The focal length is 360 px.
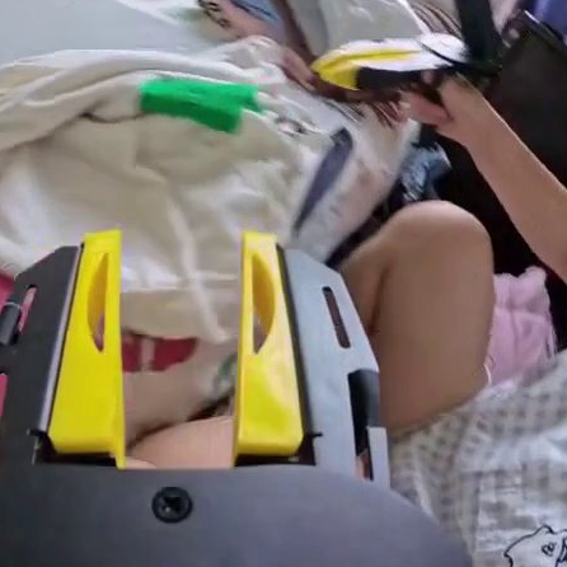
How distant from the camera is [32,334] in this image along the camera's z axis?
71 mm

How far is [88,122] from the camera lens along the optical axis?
0.232 metres

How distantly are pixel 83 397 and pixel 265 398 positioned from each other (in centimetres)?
3.8

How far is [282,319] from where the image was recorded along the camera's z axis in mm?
91

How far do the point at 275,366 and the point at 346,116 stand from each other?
1.752ft

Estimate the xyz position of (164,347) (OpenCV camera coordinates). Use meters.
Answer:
(-0.074, 0.043, 0.220)

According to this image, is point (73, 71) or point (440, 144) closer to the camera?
point (73, 71)

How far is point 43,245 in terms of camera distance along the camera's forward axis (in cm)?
19.9

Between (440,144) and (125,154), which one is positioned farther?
(440,144)

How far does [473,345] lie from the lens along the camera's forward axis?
15.66 inches

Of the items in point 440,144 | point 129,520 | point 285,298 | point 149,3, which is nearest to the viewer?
point 129,520

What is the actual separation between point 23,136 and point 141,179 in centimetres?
10.1

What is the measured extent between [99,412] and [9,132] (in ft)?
0.833

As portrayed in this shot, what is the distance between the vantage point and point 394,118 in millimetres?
675

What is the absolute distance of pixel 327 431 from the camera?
0.072 metres

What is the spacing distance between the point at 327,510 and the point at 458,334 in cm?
39.9

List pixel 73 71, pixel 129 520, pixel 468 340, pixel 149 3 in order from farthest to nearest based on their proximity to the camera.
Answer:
pixel 149 3, pixel 468 340, pixel 73 71, pixel 129 520

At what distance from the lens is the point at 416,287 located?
0.427 meters

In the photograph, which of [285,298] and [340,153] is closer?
[285,298]

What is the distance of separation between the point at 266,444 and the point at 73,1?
2.590ft

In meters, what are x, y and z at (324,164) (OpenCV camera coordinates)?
(0.051, -0.134, 0.402)

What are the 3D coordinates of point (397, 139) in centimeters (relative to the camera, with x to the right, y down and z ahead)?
(23.5, -27.0, 66.3)

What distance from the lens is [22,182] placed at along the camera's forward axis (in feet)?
0.695
